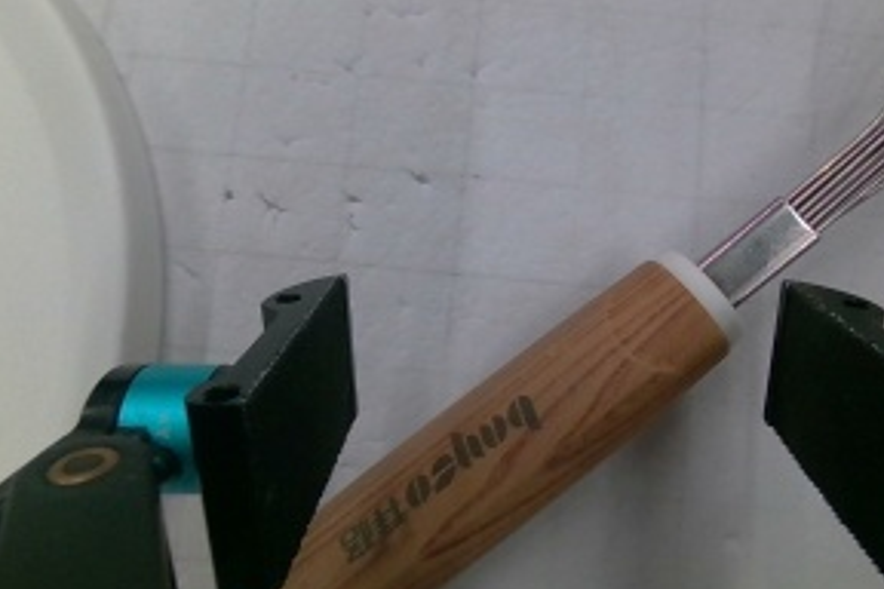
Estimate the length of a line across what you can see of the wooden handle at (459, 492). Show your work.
Actual size ≈ 2.3 cm
Endpoints: (414, 434), (497, 541)
Size in the image = √((497 - 414)² + (541 - 434)²) = 135 px
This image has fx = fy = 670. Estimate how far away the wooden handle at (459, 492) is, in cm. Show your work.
Distance from the camera = focal length · actual size / size in the image = 670 · 2.3 / 135 = 11.4 cm
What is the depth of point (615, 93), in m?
0.138
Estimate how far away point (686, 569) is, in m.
0.127
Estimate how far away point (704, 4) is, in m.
0.141
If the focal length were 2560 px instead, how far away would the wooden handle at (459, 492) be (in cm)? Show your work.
Distance from the camera = focal length · actual size / size in the image = 2560 · 2.3 / 135 = 43.6 cm
